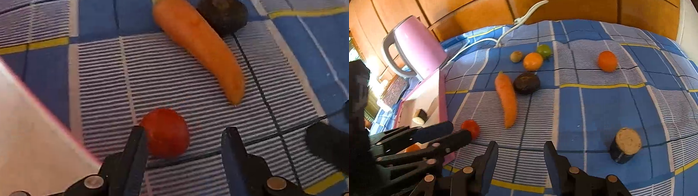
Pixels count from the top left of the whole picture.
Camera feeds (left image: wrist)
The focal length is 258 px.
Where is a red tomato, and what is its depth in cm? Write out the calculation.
Position in the image: (165, 133)
Edges: (158, 108), (174, 159)
Span in the image = sqrt((174 - 158)**2 + (159 - 108)**2) = 53 px
Physical span ~ 3.1 cm
Depth = focal length * physical span / span in the image = 258 * 3.1 / 53 = 15.1 cm
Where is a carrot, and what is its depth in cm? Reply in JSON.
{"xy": [198, 42], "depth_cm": 18.4}
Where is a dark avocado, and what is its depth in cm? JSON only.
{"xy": [222, 14], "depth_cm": 20.3}
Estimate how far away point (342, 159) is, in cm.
9.6
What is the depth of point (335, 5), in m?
0.26
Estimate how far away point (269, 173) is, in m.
0.09
